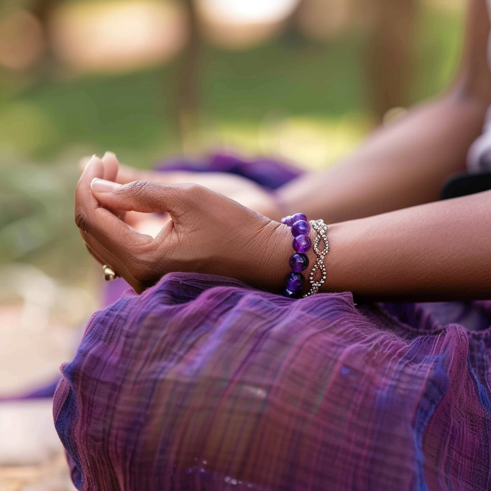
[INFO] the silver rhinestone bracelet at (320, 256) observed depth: 0.497m
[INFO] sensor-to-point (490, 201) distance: 0.497m
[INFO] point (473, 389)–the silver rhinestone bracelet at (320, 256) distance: 0.126m
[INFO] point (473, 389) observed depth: 0.462m
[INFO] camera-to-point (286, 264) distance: 0.493m
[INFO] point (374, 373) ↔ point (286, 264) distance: 0.104m
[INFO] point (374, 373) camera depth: 0.420m
